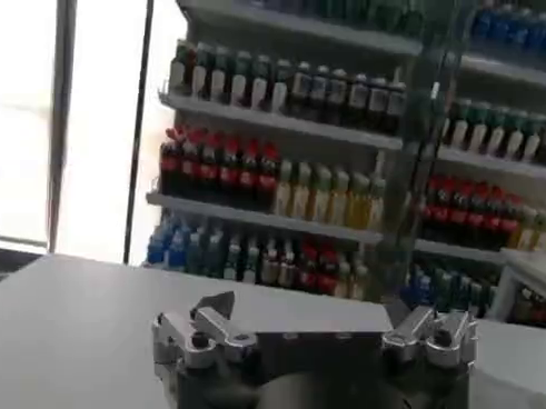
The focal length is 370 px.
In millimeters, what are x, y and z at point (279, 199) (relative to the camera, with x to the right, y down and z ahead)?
(26, -18, 1364)

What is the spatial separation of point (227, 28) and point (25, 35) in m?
1.105

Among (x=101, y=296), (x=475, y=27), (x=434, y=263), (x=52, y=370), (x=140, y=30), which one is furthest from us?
(x=140, y=30)

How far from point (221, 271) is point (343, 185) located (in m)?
0.569

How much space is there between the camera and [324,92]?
1326 millimetres

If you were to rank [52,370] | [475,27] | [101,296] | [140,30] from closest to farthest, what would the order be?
[52,370] → [101,296] → [475,27] → [140,30]

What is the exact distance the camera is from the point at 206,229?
149.4cm

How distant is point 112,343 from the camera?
1.388 feet

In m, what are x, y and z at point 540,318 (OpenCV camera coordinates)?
(1.098, 0.466, 1.440)

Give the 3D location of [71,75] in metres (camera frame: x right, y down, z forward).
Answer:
(-1.001, -0.645, 1.868)

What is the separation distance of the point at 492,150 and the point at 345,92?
1.997 feet

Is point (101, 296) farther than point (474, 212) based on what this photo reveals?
No

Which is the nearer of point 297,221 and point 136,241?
point 297,221

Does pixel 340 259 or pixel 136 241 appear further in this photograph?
pixel 136 241

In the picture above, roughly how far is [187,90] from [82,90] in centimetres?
87.8

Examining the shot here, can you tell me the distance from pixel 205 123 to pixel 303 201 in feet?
1.952

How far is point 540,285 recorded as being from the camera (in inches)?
42.25

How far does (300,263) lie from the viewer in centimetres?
141.7

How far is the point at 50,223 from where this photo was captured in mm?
1998

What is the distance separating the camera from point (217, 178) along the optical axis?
135.1 centimetres

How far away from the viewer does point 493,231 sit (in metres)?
1.400

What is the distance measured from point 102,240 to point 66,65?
91.4 centimetres

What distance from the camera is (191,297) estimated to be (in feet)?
1.832
